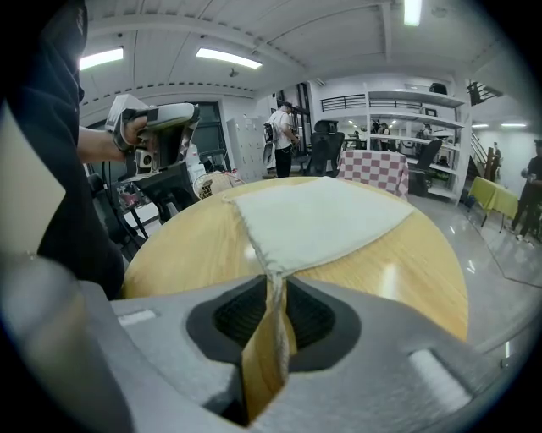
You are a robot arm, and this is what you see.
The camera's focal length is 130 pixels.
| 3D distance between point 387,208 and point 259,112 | 4.95 m |
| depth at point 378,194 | 0.26 m |
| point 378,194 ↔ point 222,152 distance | 4.18 m |
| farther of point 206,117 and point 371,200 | point 206,117 |
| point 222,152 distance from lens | 3.55 m |
